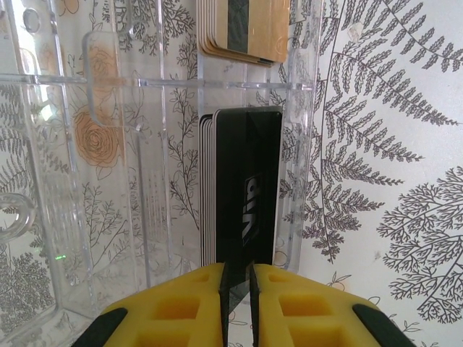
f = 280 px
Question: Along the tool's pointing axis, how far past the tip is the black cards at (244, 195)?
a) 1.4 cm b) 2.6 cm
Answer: b

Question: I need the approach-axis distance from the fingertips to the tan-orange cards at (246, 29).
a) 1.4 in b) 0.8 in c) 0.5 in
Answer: a

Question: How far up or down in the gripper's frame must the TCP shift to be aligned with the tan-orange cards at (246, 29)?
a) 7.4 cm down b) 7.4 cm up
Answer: b

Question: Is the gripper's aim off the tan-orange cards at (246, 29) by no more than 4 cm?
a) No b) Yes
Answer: a

